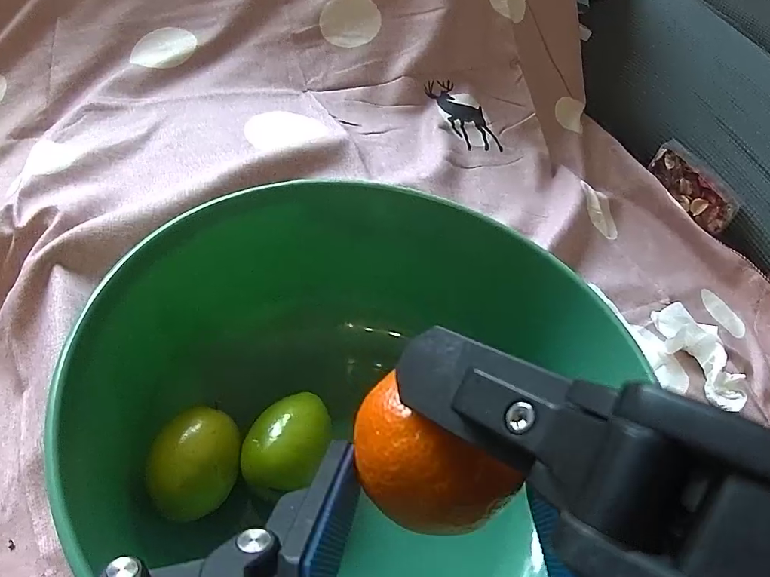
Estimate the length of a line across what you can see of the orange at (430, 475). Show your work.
Physical size ≈ 4.0 cm
Edges: (355, 415), (486, 520)
Size in pixels = √((486 − 355)² + (520 − 415)²) = 168 px
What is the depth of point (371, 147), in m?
0.355
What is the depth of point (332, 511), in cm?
9.0
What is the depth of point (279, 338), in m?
0.200
